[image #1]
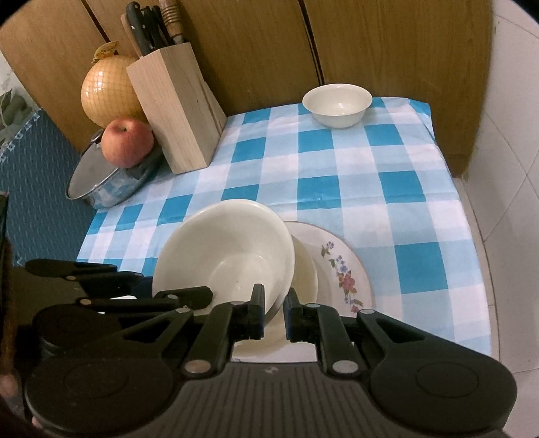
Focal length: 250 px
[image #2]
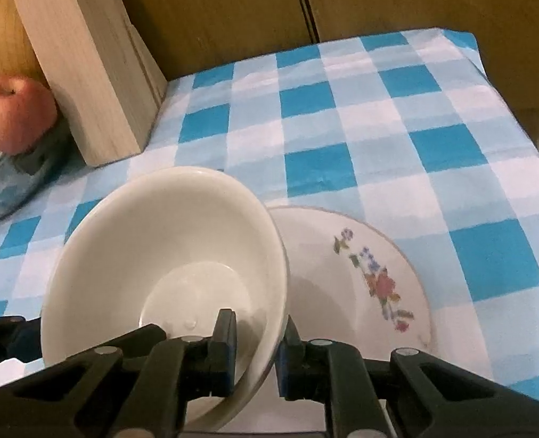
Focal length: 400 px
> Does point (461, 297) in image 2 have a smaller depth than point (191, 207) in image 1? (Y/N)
Y
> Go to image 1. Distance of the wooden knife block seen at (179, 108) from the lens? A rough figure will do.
33 cm
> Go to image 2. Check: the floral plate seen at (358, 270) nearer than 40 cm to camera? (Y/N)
Y
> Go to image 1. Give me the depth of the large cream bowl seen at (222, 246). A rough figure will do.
20 cm
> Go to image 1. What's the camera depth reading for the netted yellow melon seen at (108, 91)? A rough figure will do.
30 cm
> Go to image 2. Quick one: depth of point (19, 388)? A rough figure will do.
6 cm
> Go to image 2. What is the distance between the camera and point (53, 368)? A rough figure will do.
7 cm
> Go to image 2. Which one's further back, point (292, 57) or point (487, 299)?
point (292, 57)
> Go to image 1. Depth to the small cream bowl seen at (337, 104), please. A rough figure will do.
39 cm
